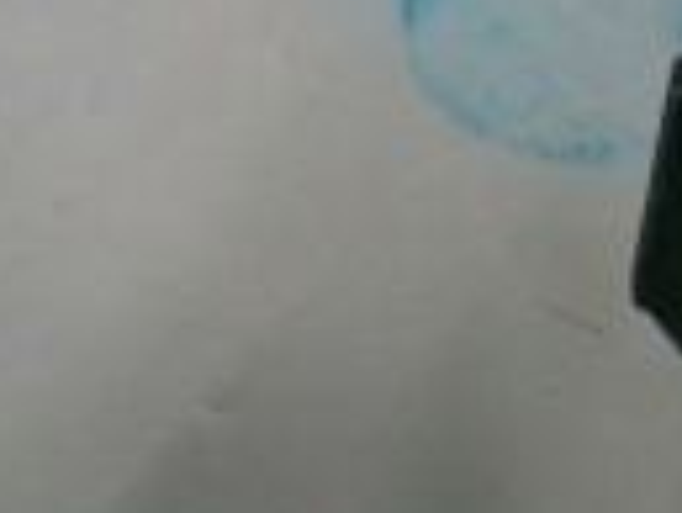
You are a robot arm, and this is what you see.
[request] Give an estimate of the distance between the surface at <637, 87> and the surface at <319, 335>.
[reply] Roughly 4.8 cm
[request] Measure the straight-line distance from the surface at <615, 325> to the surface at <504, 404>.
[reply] Roughly 1.5 cm
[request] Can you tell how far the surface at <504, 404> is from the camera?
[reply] Roughly 12.7 cm
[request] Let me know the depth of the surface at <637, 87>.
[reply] Roughly 14.2 cm
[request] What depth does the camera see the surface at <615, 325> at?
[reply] Roughly 13.0 cm
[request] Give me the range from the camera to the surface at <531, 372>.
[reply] Roughly 12.8 cm
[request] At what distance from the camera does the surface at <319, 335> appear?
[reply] Roughly 13.1 cm
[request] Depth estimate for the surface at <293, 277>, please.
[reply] Roughly 13.5 cm
